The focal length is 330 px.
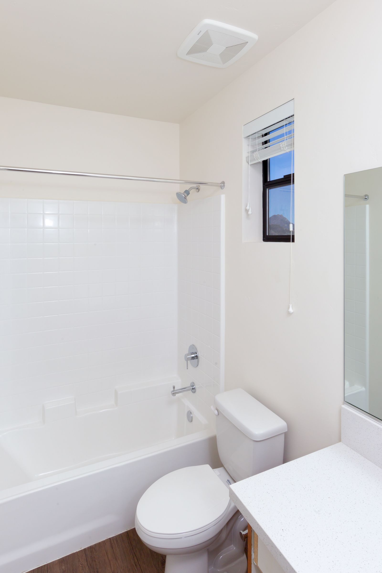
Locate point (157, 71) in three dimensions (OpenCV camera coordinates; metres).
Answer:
(-0.18, -1.16, 1.79)

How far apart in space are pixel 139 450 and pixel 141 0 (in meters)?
2.11

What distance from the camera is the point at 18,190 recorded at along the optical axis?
223 cm

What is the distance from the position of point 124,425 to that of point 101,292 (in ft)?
3.33

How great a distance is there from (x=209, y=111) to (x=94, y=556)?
267 centimetres

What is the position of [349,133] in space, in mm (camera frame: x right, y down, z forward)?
(578, -555, 1206)

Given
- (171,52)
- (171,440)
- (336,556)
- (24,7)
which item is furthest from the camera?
(171,440)

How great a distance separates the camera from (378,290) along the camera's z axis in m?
1.14

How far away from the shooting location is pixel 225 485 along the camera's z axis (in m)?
1.58

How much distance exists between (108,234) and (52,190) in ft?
1.56

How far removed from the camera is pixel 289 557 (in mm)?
801

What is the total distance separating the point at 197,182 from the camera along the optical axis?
2012 mm

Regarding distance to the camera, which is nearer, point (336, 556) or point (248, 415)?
point (336, 556)

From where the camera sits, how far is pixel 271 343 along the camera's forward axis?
1670 millimetres

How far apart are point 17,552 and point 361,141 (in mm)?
2379

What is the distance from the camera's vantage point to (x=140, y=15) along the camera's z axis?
1.34 m

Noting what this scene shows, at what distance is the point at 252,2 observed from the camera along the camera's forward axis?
1256 millimetres

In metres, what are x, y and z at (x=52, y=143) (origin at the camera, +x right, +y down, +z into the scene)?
(-0.96, -0.99, 2.30)

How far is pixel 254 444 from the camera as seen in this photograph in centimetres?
145

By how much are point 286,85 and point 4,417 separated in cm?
259

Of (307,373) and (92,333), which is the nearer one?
(307,373)

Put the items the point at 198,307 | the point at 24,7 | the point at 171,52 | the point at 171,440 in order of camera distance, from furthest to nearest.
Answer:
1. the point at 198,307
2. the point at 171,440
3. the point at 171,52
4. the point at 24,7

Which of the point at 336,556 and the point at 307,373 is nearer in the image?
the point at 336,556
